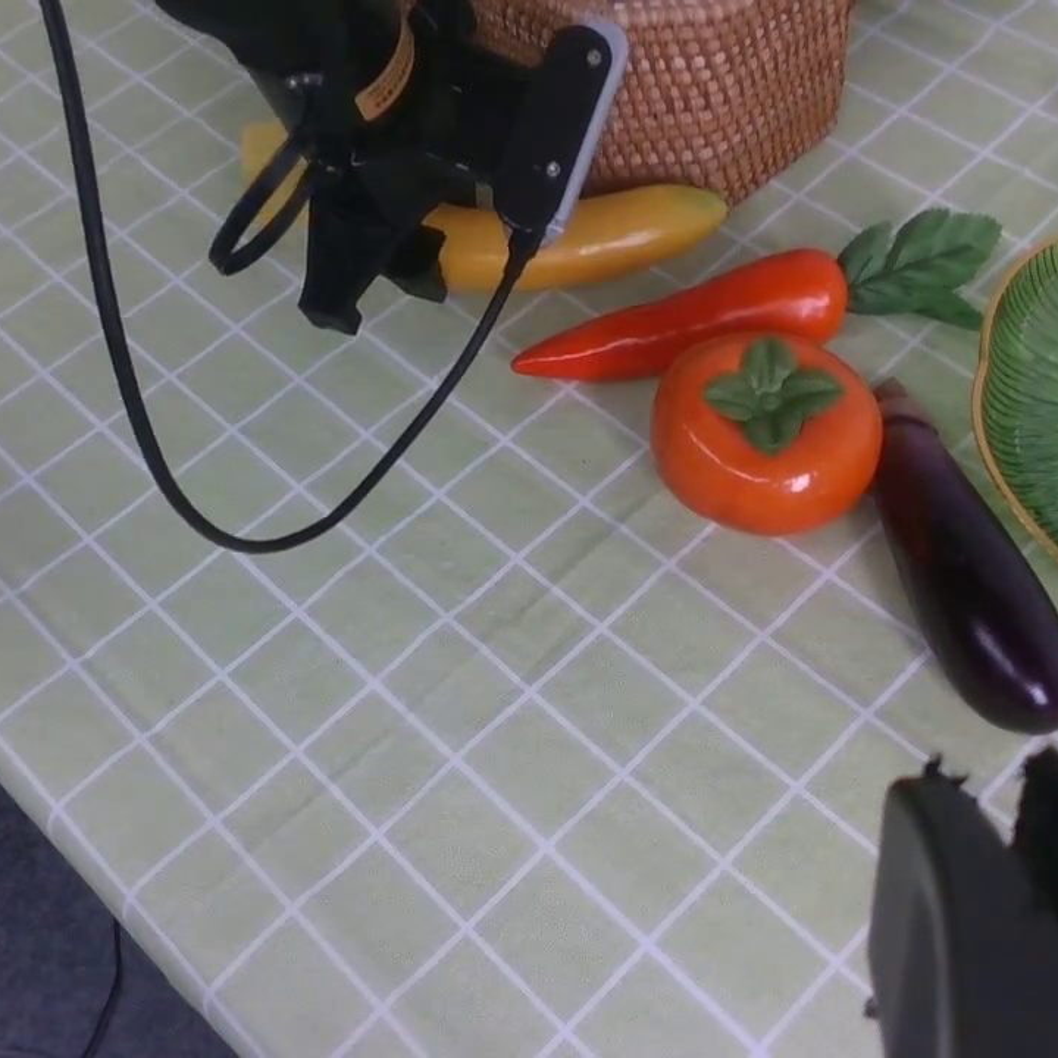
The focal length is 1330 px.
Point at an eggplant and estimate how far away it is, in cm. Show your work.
Pixel: (967, 573)
Endpoints: (883, 421), (1048, 732)
Span in pixels = √((1048 - 883)² + (732 - 421)²) = 352 px
True span ≈ 13.7 cm
Distance from the camera = focal length · true span / span in pixels = 1330 · 13.7 / 352 = 51.8 cm
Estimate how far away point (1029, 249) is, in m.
0.552
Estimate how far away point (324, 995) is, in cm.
45.8
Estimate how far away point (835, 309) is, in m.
0.556
